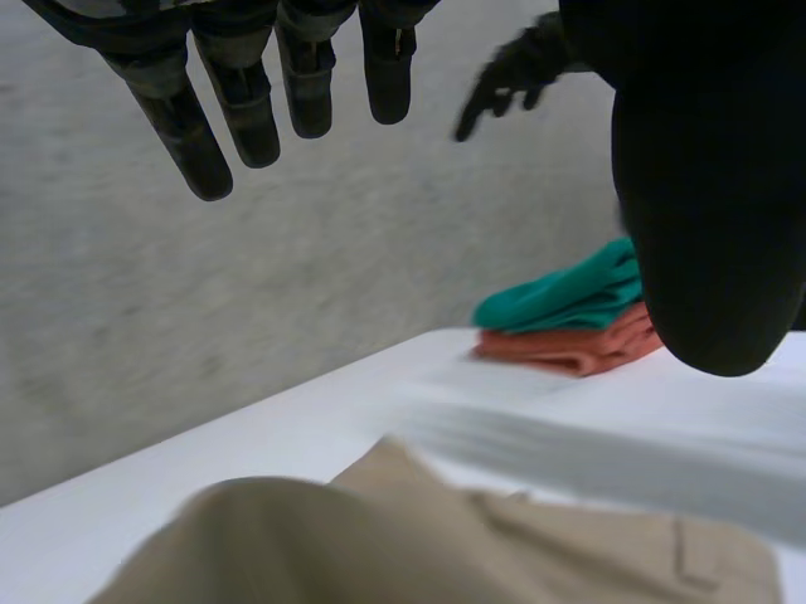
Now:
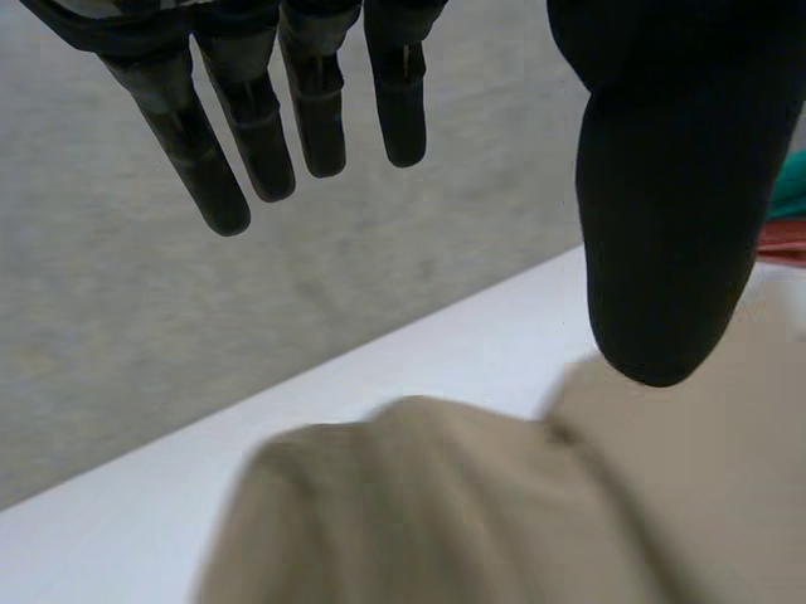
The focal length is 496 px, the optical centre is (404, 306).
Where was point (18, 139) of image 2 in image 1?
out of view
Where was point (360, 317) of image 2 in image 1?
[80, 430]
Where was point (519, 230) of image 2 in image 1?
[297, 331]
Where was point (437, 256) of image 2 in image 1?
[195, 355]
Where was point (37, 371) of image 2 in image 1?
out of view
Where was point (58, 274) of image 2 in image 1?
out of view
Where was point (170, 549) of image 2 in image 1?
out of view
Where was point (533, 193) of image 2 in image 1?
[314, 293]
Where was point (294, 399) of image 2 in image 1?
out of view
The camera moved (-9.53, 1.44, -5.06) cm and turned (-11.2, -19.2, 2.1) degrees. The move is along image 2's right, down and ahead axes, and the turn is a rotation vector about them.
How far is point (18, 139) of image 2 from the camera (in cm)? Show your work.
Match in image 1: out of view, so can't triangulate
Depth: about 52.6 cm
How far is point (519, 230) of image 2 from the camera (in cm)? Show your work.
Match in image 1: (297, 331)
Lens distortion: small
With the camera's turn undone = (297, 331) rotated by (11.2, 19.2, -2.1) degrees = (465, 234)
Disparity in x = 465 - 519 = -54 px
Pixels from centre = 465 - 404 = 61 px
Depth = (focal length * move right - pixels from centre * move ahead) / disparity = (496 * (-9.53) - 61 * (-5.06)) / (-54) = (-4726.88 - (-308.66)) / (-54) = -4418.22 / (-54) = 81.8 cm
